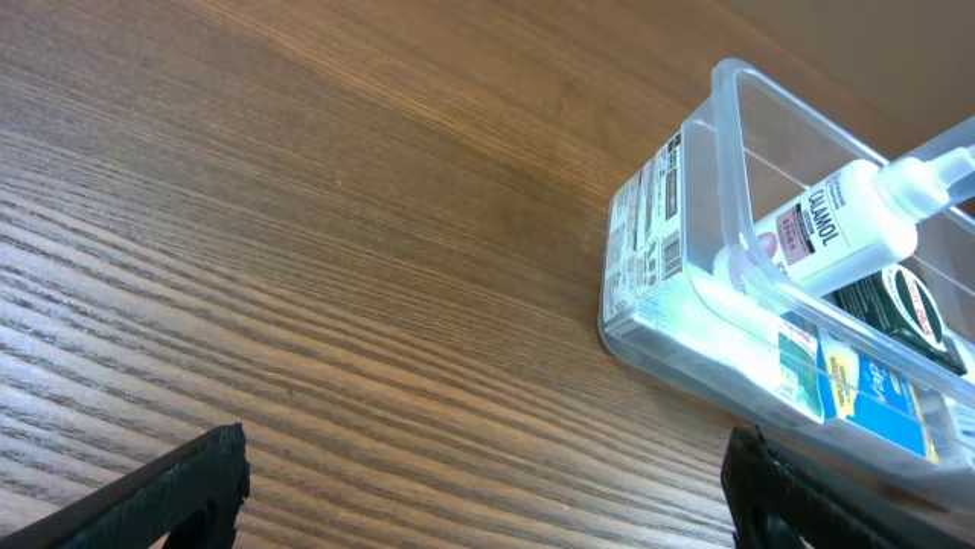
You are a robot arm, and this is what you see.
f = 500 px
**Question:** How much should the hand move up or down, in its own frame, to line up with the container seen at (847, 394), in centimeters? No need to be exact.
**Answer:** 9 cm down

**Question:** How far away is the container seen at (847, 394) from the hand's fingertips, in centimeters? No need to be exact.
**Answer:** around 25 cm

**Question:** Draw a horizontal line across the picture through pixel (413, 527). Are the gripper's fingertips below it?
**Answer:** no

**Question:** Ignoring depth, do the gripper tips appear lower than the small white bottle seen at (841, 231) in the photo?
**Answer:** yes

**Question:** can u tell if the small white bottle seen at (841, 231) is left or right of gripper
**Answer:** right

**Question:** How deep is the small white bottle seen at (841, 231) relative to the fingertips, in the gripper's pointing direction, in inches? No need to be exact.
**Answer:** around 6 in

